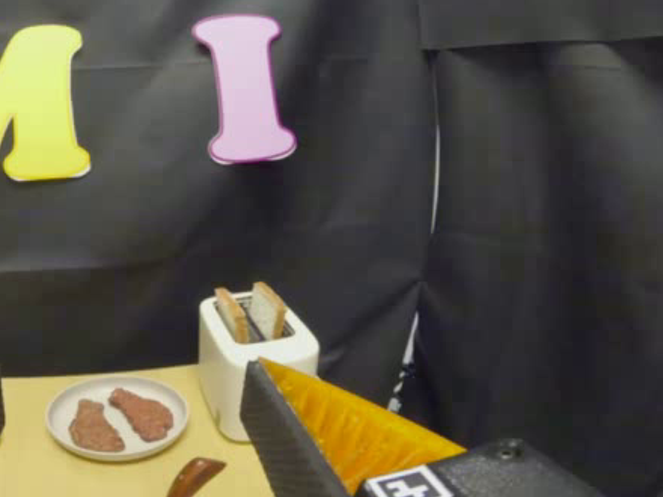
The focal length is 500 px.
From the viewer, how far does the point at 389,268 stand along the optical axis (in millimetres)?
1108

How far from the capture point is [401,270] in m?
1.127

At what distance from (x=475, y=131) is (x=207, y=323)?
28.59 inches

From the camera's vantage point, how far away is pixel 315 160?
96.3 cm

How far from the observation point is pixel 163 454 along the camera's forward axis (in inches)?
22.67

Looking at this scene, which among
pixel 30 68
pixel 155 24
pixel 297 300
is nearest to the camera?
pixel 30 68

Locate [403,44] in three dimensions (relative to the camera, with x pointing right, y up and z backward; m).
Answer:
(0.203, 0.503, -1.033)

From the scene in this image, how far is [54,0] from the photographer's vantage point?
0.649m

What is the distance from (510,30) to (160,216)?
83.9cm

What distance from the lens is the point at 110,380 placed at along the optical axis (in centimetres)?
68.1

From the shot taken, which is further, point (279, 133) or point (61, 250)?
point (279, 133)

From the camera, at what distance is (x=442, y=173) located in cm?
109.9

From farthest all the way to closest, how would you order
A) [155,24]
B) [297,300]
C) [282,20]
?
[297,300] > [282,20] > [155,24]

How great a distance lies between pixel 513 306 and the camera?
3.267 feet

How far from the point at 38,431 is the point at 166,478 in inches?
8.07

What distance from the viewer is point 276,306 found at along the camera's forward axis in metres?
0.652

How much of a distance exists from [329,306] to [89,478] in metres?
0.644

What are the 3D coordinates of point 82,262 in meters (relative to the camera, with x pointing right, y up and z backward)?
(-0.421, -0.035, -0.754)

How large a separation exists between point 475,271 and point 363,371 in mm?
362

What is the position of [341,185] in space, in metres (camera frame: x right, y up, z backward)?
(0.023, 0.142, -1.003)

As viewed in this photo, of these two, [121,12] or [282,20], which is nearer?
[121,12]

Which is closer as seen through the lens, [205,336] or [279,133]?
[205,336]

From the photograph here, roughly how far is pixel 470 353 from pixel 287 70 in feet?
2.611
